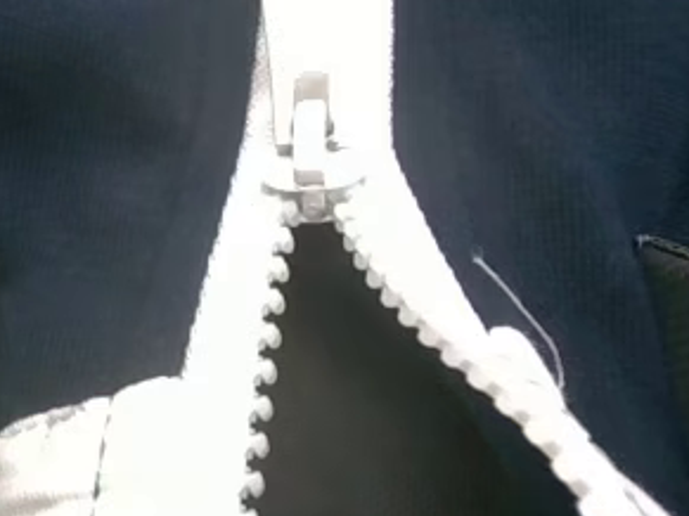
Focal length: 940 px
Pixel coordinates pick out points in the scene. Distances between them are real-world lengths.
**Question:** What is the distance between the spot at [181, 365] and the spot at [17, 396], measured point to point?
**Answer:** Approx. 1.7 cm.

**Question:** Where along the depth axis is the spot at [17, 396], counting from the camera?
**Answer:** Approx. 9.1 cm.

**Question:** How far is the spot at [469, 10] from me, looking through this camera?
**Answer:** Approx. 11.0 cm.

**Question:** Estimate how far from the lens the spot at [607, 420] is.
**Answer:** Approx. 9.6 cm.

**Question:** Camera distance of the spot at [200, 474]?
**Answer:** Approx. 8.5 cm.

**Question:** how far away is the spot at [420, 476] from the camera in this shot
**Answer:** Approx. 9.2 cm.

